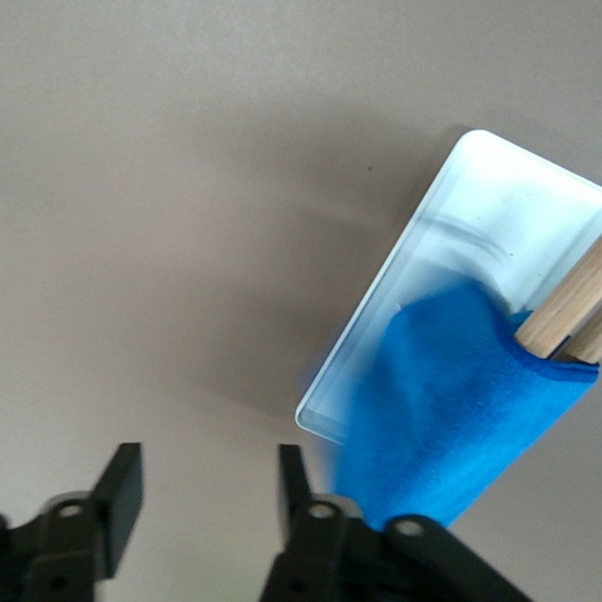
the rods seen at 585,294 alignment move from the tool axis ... right by 6 in / up by 3 in
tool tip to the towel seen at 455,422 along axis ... 2 in
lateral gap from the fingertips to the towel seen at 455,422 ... right by 4 in
